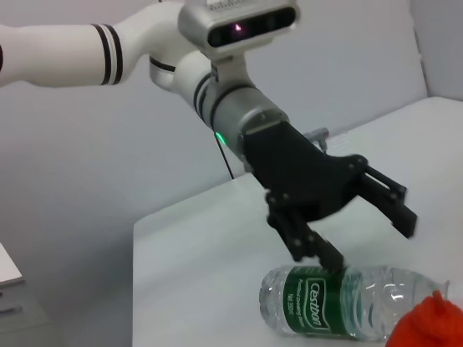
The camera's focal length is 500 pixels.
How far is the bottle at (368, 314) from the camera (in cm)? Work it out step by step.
Actual span ≈ 5.8 cm
Endpoints: (368, 267), (368, 340)
Apparent span = 340 - 267 = 73 px
Distance = focal length * actual span / apparent span = 500 * 5.8 / 73 = 39.7 cm
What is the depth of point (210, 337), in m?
0.503
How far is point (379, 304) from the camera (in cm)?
39.8
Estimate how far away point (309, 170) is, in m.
0.395
